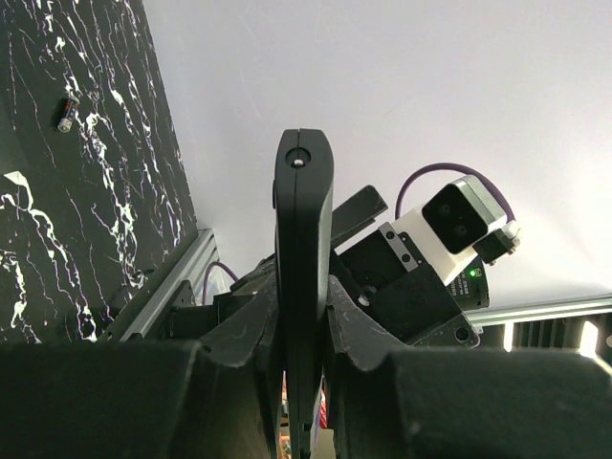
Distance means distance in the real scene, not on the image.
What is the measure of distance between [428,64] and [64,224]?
0.643m

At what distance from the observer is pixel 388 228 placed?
274mm

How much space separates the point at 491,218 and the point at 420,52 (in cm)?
55.3

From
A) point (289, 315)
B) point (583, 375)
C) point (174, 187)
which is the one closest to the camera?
point (583, 375)

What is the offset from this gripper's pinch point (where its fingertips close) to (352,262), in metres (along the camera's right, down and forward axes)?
(0.035, 0.003, 0.130)

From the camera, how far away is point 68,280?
0.345 meters

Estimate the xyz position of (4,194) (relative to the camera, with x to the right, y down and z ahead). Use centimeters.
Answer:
(-23.5, -3.0, 28.5)

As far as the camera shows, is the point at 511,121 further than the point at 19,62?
Yes

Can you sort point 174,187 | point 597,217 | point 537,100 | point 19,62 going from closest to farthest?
point 19,62 → point 174,187 → point 537,100 → point 597,217

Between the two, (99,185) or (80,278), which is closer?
(80,278)

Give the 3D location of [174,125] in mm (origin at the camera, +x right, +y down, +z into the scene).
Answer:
(-241, -195, 674)

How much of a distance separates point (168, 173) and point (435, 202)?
0.480 meters

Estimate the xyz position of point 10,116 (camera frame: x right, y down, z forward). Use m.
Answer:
(-0.242, -0.095, 0.301)

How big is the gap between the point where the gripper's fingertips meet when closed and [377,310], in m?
0.125

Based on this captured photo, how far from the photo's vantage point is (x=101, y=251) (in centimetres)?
40.3

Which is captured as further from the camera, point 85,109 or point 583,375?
point 85,109

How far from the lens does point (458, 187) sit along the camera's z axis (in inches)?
9.73

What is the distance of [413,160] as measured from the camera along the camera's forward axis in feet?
2.477

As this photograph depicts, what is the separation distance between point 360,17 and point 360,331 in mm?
709

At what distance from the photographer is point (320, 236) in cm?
8.2

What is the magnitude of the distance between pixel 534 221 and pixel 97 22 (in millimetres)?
858

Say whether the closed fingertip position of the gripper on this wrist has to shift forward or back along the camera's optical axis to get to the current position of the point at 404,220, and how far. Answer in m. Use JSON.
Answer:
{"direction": "forward", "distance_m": 0.130}

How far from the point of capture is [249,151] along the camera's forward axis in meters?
0.748

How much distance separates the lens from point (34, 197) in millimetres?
316

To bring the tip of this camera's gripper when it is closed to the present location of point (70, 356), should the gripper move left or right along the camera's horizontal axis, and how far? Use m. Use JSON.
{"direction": "left", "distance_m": 0.020}

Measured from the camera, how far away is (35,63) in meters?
0.337

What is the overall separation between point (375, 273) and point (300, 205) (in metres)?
0.207
